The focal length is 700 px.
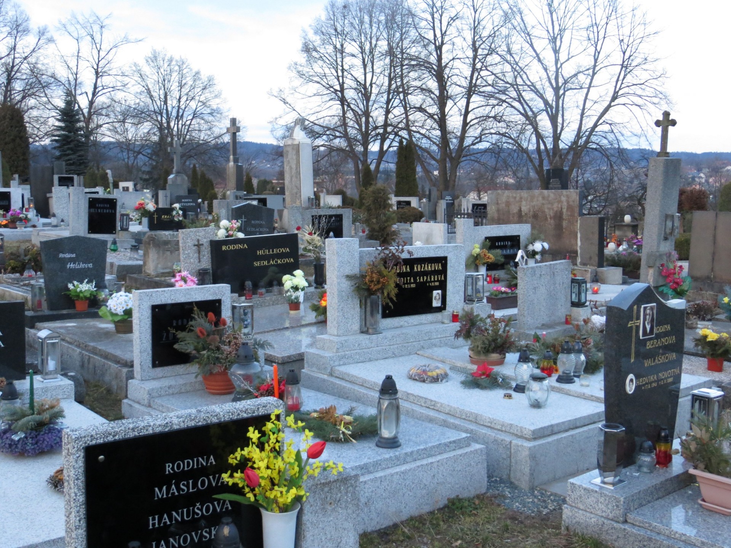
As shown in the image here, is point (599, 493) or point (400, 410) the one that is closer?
point (599, 493)

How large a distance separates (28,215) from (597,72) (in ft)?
86.0

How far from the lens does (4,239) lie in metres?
18.6

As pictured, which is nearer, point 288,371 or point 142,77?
point 288,371

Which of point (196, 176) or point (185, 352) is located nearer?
point (185, 352)

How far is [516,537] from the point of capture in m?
4.89

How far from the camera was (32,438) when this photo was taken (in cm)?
538

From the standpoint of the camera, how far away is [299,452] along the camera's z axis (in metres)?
3.57

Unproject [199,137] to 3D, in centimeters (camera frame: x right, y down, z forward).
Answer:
(-1350, -1108, 5662)

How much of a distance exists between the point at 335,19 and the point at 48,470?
40401 mm

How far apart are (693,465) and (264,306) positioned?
7.86 meters

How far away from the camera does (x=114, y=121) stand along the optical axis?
5197 cm

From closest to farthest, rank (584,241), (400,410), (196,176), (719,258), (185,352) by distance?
(400,410) → (185,352) → (719,258) → (584,241) → (196,176)

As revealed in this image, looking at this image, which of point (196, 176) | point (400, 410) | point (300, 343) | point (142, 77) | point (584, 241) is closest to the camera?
point (400, 410)

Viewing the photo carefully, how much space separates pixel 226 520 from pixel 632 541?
8.88 ft

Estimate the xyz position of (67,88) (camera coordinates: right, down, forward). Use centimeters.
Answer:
(-2120, -1317, 4944)

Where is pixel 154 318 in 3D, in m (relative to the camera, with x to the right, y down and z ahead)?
(-2.18, 0.46, 7.17)

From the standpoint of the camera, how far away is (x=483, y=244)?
13695mm

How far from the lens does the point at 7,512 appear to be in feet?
14.4

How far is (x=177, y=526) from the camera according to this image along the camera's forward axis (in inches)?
134

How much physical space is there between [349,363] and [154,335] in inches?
86.0

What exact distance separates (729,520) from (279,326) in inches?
258

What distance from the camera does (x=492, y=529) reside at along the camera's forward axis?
502 cm
